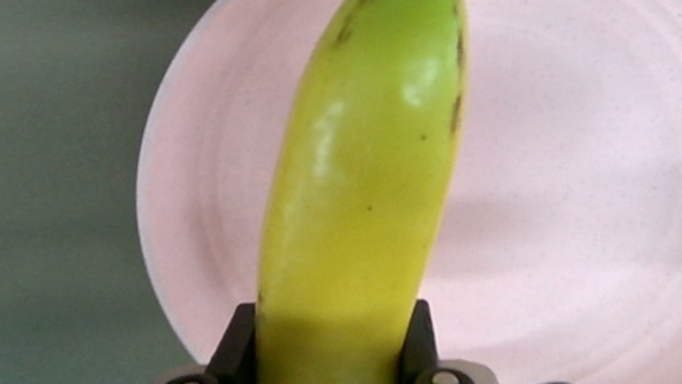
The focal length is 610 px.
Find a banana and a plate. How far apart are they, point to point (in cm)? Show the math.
Banana: pixel (365, 160), depth ≈ 11.9 cm
Plate: pixel (618, 250), depth ≈ 20.0 cm
Gap in the image plane ≈ 9.0 cm
Depth gap = 20.0 - 11.9 = 8.1 cm
Straight-line distance = sqrt(gap in the image plane^2 + depth gap^2) = sqrt(9.0^2 + 8.1^2) = 12.1 cm
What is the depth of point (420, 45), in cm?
11.5
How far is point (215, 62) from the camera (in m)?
0.17
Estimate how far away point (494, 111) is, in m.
0.18
